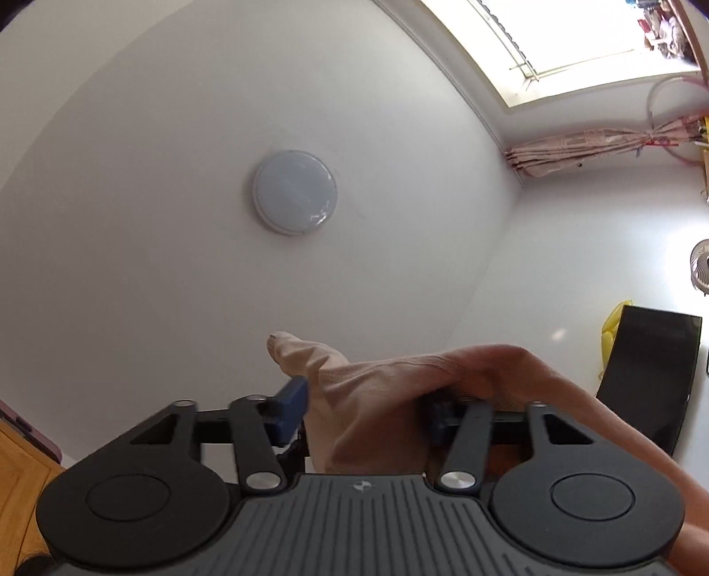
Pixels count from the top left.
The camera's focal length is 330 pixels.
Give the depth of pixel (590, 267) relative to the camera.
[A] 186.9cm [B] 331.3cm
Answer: [A] 186.9cm
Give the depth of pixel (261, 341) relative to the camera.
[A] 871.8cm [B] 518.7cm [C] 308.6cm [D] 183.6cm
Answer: [D] 183.6cm
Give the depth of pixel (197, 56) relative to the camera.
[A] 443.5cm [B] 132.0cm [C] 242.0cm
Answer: [B] 132.0cm
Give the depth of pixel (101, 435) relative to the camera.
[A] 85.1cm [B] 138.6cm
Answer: [B] 138.6cm
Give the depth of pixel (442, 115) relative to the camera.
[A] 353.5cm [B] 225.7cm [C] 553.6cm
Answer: [B] 225.7cm
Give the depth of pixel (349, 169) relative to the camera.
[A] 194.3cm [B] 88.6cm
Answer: [A] 194.3cm
